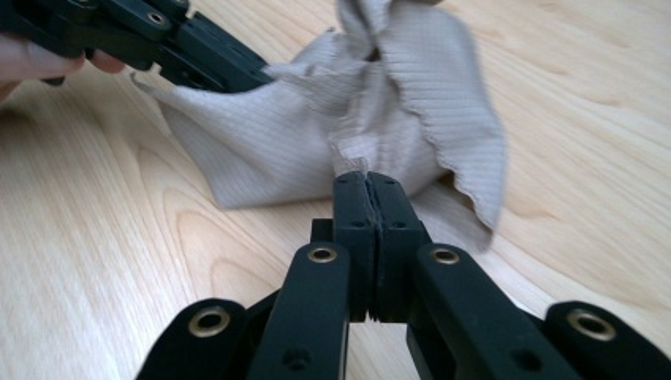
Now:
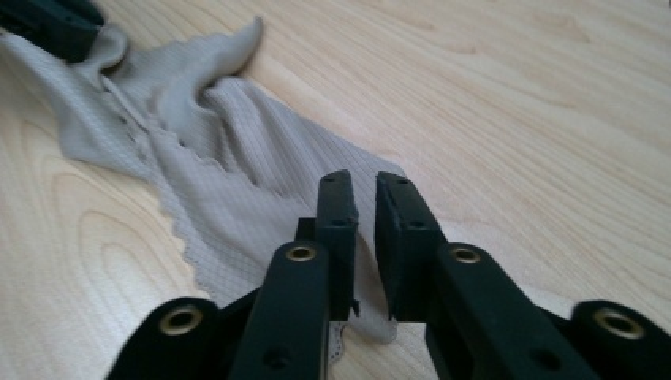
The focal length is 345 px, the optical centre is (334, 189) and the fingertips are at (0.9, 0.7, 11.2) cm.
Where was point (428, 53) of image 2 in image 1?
[565, 101]
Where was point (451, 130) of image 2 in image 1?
[610, 194]
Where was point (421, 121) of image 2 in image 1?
[575, 180]
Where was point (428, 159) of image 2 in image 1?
[590, 226]
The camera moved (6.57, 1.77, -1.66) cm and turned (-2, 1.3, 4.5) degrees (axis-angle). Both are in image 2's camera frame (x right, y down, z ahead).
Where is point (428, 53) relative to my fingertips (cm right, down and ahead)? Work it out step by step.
In image 1: (565, 101)
Lens distortion: small
Without the rotation = (565, 101) rotated by (2, -1.3, -4.5) degrees = (548, 72)
Shift in x = 548 - 428 = 120 px
Pixels from centre = 548 - 334 = 214 px
Depth = (focal length * move right - pixels from centre * move ahead) / shift = (345 * 6.57 - 214 * (-1.66)) / 120 = (2266.65 - (-355.24)) / 120 = 2621.89 / 120 = 21.8 cm
Right of the camera = (x - centre x) * depth / focal length = (428 - 334) * 21.8 / 345 = 5.9 cm
Down from the camera = (y - centre y) * depth / focal length = (53 - 189) * 21.8 / 345 = -8.6 cm
Offset = (right, down, depth) - fingertips = (5.9, -8.6, 21.8) - (0.9, 0.7, 11.2) = (5.0, -9.3, 10.6) cm
Between the fingers? no
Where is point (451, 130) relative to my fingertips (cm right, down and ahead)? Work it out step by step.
In image 1: (610, 194)
Lens distortion: small
Without the rotation = (610, 194) rotated by (2, -1.3, -4.5) degrees = (597, 161)
Shift in x = 597 - 451 = 146 px
Pixels from centre = 597 - 334 = 263 px
Depth = (focal length * move right - pixels from centre * move ahead) / shift = (345 * 6.57 - 263 * (-1.66)) / 146 = (2266.65 - (-436.58)) / 146 = 2703.23 / 146 = 18.5 cm
Right of the camera = (x - centre x) * depth / focal length = (451 - 334) * 18.5 / 345 = 6.3 cm
Down from the camera = (y - centre y) * depth / focal length = (130 - 189) * 18.5 / 345 = -3.2 cm
Offset = (right, down, depth) - fingertips = (6.3, -3.2, 18.5) - (0.9, 0.7, 11.2) = (5.4, -3.9, 7.3) cm
Between the fingers? no
